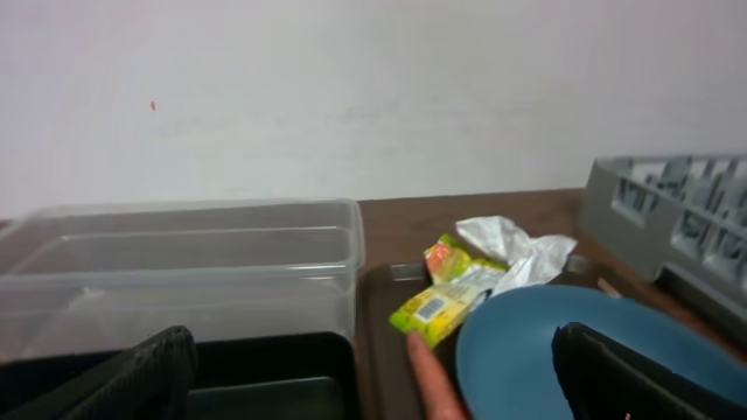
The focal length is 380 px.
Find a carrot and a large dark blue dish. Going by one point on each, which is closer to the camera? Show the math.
Carrot: pixel (441, 403), depth ≈ 26.2 cm
Large dark blue dish: pixel (509, 385), depth ≈ 30.1 cm
Depths: 26.2 < 30.1
Closer: carrot
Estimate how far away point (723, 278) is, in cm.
35.5
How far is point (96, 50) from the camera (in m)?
0.50
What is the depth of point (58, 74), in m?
0.50
